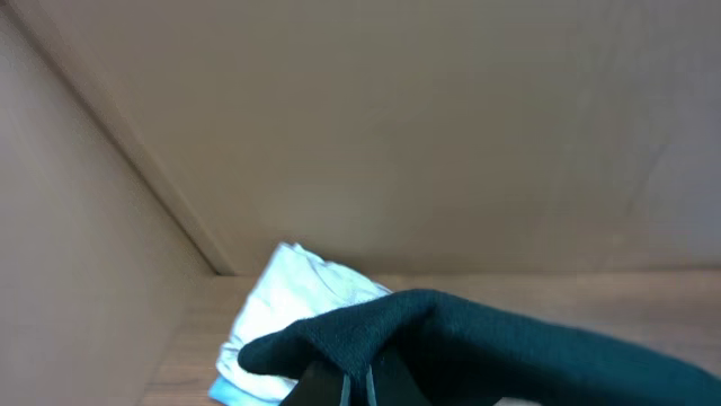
Going by depth from the camera, is the surface at x=598, y=234 the nearer one relative to the surface at x=503, y=94? -> No.
closer one? the surface at x=364, y=187 / the surface at x=256, y=96 -> The surface at x=256, y=96.
Kindly provide the distance between the surface at x=503, y=94 and the surface at x=184, y=118. Answer in centimetres. -> 48.9 centimeters.
Which has the lower depth value, the surface at x=527, y=173 or the surface at x=429, y=219? -> The surface at x=527, y=173.
what is distance of the surface at x=184, y=118 to the camera
Answer in centimetres. -> 58.5 centimeters.
